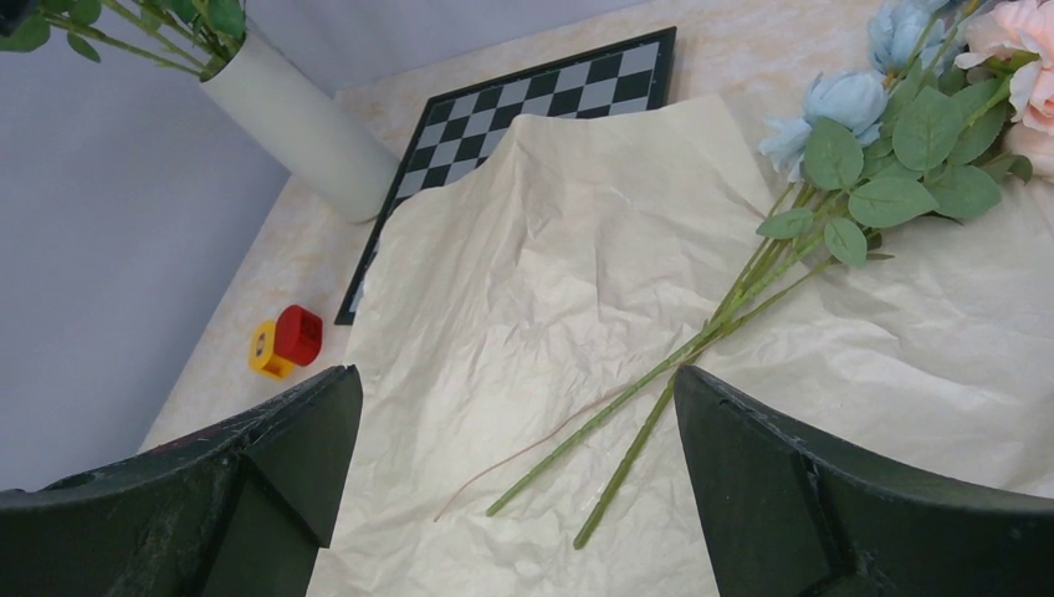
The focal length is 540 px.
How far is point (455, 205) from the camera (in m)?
0.529
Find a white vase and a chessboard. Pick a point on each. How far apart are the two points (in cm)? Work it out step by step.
White vase: pixel (308, 133), depth: about 55.3 cm
Chessboard: pixel (609, 81), depth: about 51.9 cm
Offset in the image plane: about 30.8 cm
Depth offset = 55.3 - 51.9 = 3.4 cm
Total distance = sqrt(offset in the image plane^2 + depth offset^2) = sqrt(30.8^2 + 3.4^2) = 31.0 cm
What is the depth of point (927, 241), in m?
0.323
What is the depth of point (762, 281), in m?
0.334
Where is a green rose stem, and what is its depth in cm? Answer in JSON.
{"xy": [82, 30], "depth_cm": 38.4}
